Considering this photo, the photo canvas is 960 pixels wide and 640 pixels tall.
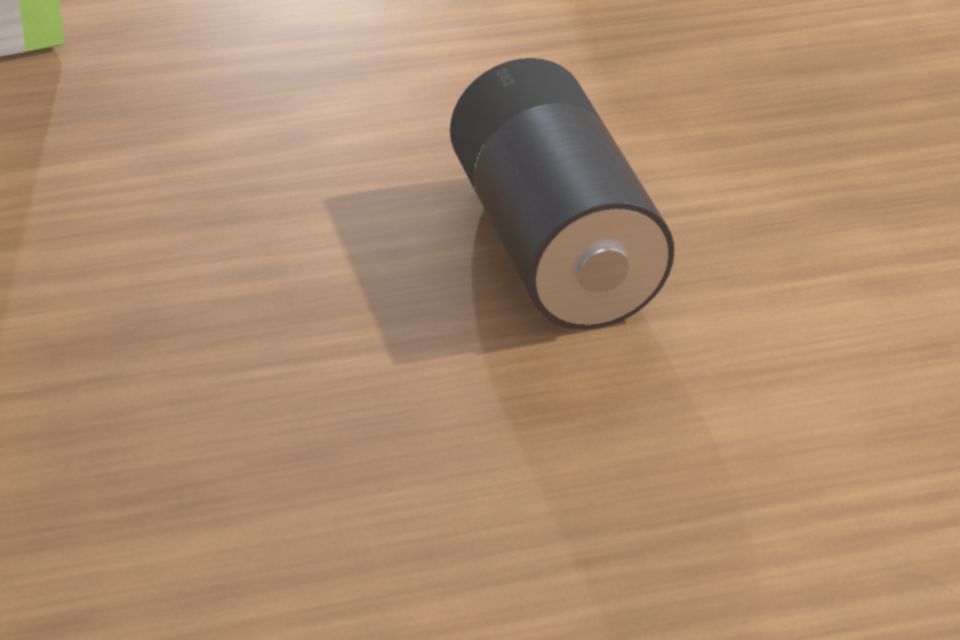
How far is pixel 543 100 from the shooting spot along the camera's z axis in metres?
0.533

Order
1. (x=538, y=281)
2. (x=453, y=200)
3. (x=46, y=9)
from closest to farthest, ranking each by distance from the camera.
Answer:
1. (x=538, y=281)
2. (x=453, y=200)
3. (x=46, y=9)

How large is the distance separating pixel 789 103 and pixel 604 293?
104mm

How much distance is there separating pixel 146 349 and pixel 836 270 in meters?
0.154

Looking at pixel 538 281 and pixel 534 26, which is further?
pixel 534 26

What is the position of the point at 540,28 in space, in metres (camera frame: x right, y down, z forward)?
(0.016, -0.076, 0.622)

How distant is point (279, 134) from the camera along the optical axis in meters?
0.582

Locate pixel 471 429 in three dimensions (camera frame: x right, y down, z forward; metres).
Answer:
(-0.002, 0.023, 0.494)

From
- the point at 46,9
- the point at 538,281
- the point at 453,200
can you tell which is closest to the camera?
the point at 538,281

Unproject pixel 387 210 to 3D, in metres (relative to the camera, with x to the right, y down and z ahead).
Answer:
(-0.021, -0.025, 0.556)

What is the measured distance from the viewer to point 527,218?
0.509 m

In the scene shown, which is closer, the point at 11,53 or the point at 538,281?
the point at 538,281

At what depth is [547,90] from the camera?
53.6 centimetres

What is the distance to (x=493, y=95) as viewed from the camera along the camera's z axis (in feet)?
1.768

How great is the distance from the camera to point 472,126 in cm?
54.0

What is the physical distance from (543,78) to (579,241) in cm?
5.3

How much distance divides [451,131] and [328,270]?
44 millimetres

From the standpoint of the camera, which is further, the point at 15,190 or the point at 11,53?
the point at 11,53

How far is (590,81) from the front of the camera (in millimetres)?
601

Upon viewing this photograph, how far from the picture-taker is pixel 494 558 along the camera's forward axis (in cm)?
46.3

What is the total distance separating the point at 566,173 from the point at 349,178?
0.075 metres

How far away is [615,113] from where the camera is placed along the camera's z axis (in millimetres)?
589

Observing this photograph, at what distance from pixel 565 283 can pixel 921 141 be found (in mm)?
118
